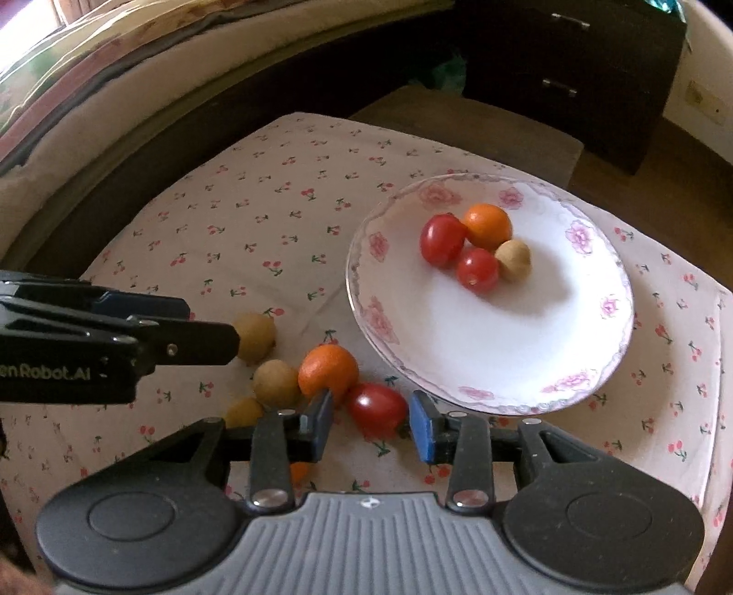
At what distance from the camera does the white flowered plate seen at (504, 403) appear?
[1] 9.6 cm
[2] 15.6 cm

[2]

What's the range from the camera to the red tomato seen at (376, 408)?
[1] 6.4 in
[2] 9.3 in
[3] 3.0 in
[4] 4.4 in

[1]

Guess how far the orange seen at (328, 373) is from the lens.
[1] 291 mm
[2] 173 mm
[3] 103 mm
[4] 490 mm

[2]

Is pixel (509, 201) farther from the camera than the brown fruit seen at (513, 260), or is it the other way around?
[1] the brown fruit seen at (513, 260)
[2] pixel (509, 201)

[2]

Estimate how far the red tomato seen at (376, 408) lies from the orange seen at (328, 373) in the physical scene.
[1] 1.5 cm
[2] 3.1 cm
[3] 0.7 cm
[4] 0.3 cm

[2]

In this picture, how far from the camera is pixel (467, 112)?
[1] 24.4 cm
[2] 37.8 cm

[2]

